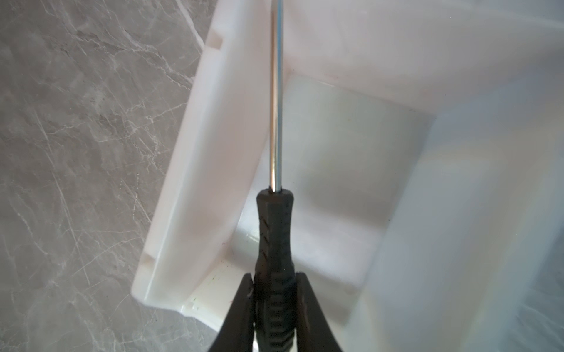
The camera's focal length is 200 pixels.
Question: Determine whether the spot at (x=372, y=171) is located at a distance greater than 74 millimetres from the camera.
Answer: Yes

Question: Along the viewing direction, how far away is the spot at (x=45, y=267), in mm? Number only.
Answer: 215

Question: Compute the depth of the spot at (x=181, y=92) in camera coordinates. Use mm. Number only.
Answer: 170

Question: Looking at this photo, what's the depth of the spot at (x=191, y=125), in mm? Number only.
Answer: 78

